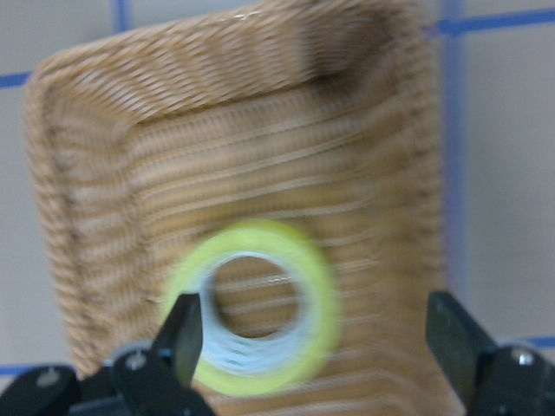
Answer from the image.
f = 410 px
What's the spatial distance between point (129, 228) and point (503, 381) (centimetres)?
I get 27.5 cm.
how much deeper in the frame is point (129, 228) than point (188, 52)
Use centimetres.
7.0 cm more distance.
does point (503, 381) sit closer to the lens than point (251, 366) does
yep
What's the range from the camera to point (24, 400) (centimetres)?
It's about 8.7 cm away.
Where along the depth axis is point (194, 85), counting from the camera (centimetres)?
It's 27.4 cm away.
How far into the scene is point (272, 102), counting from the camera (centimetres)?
About 30.1 cm from the camera.
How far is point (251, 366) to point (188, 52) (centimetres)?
Straight line: 21.6 cm.
